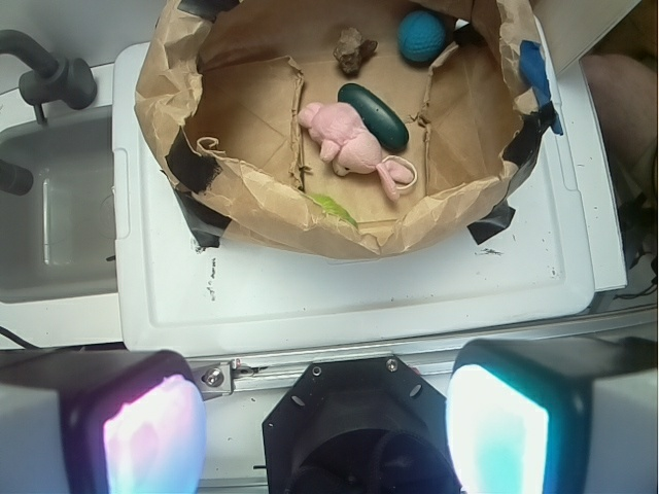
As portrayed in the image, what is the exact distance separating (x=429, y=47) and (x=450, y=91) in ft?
0.13

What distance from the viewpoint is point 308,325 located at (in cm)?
28.3

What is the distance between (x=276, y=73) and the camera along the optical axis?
0.30 m

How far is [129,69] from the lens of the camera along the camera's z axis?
12.73 inches

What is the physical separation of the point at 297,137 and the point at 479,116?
0.513 ft

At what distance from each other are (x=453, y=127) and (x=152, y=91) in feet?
0.77

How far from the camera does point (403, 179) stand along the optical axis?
0.907 ft

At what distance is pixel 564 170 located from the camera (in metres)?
0.29

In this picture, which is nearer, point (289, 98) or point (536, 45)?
point (536, 45)

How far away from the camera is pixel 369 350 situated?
11.03 inches

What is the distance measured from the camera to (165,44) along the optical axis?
0.20m

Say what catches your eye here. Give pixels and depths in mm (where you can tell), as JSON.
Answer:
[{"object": "rock", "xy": [354, 48], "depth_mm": 278}, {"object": "brown paper basin", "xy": [165, 93]}, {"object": "soft pink plush rabbit", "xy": [345, 139], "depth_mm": 263}, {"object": "round blue ball", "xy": [422, 36], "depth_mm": 271}]

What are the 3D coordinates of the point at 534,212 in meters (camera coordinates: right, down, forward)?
(0.193, -0.034, 0.286)

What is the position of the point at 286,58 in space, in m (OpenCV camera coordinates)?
(-0.024, -0.175, 0.300)

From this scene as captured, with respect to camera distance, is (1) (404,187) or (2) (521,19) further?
(1) (404,187)

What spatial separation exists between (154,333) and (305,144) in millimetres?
208

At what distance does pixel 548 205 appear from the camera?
28.6 centimetres
